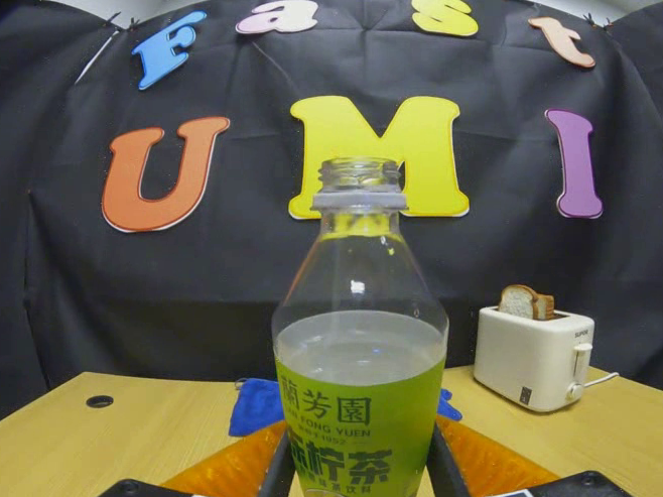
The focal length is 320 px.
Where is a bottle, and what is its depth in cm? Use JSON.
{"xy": [358, 324], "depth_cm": 8.8}
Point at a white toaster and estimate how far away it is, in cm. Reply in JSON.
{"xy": [532, 351], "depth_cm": 40.4}
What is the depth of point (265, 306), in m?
0.531
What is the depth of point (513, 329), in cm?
44.9
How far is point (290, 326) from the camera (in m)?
0.094
